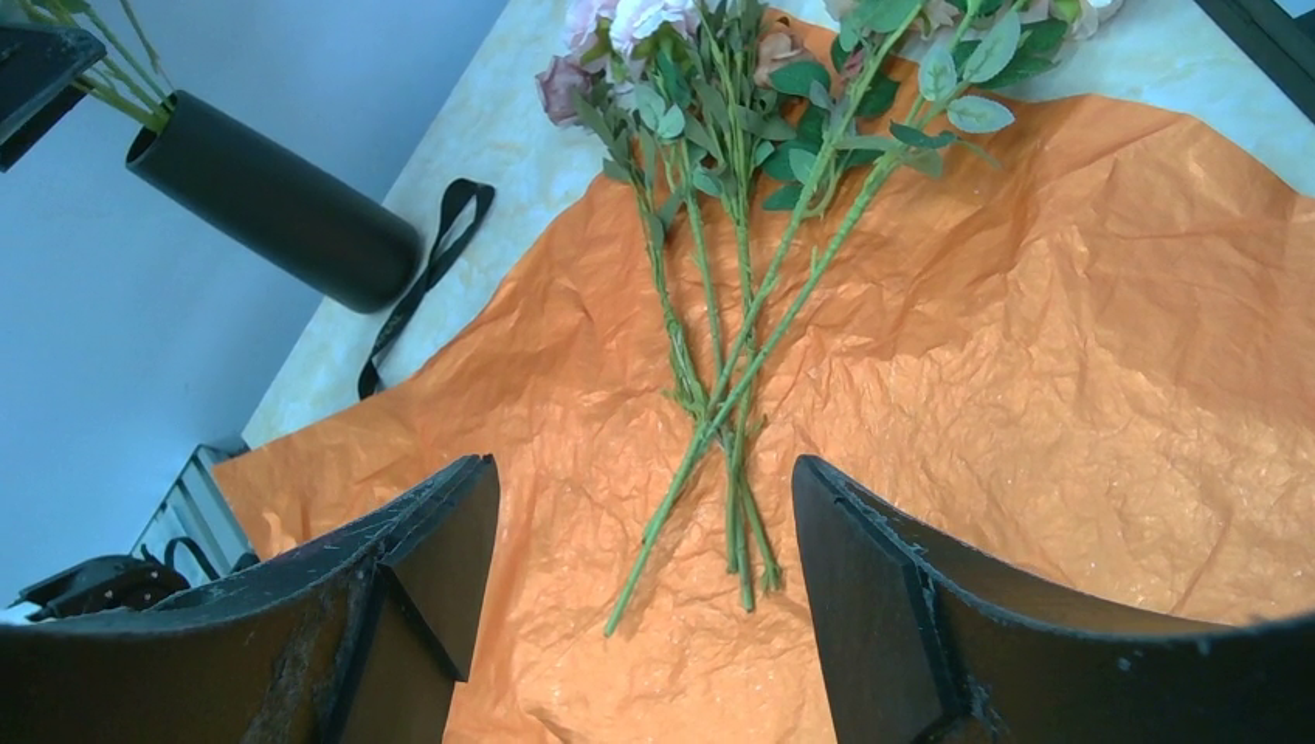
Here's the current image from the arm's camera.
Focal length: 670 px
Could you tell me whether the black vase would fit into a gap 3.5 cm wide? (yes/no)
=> No.
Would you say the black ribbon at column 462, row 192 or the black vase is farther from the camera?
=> black ribbon
